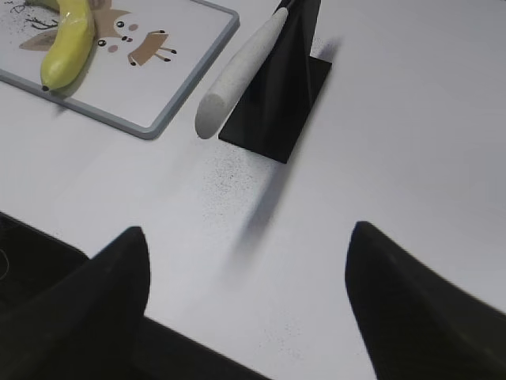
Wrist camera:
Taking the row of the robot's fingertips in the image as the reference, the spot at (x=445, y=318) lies below it.
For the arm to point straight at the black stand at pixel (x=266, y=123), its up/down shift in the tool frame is 1.3 inches down.
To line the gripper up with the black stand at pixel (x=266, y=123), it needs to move 0.8 inches to the right.
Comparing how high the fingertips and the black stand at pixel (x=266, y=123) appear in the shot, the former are lower.
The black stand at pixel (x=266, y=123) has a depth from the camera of 14.5 inches.
